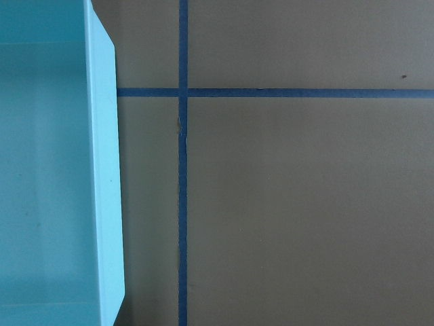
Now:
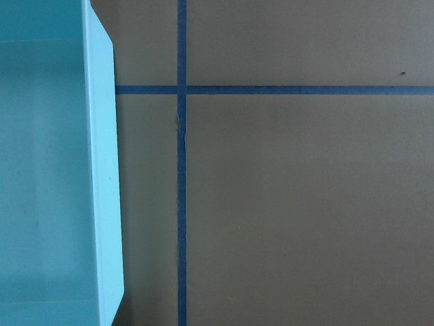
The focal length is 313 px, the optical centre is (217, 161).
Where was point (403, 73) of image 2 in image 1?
[404, 76]
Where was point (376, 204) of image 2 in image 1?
[376, 206]
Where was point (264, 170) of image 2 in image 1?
[265, 172]
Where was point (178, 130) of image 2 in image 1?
[179, 133]
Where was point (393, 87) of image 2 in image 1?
[394, 91]
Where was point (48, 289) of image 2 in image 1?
[49, 291]
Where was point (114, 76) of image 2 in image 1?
[116, 78]
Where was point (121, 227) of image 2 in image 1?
[122, 229]
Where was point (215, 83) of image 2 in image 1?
[216, 86]
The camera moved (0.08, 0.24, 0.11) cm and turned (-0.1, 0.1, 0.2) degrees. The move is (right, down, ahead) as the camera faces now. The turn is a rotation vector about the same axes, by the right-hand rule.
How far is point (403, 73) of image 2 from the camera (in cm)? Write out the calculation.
Same point in image 1: (404, 76)
Lens distortion: small
Corrected for the turn = (404, 76) rotated by (0.1, -0.1, -0.2) degrees = (403, 75)
Parallax in y = 75 − 73 = 2 px, too small to triangulate
Depth ≈ 37.2 cm
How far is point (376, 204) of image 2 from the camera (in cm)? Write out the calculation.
Same point in image 1: (376, 206)
Lens distortion: small
Corrected for the turn = (376, 206) rotated by (0.1, -0.1, -0.2) degrees = (375, 205)
Parallax in x = 375 − 376 = -1 px, too small to triangulate
Depth ≈ 37.6 cm
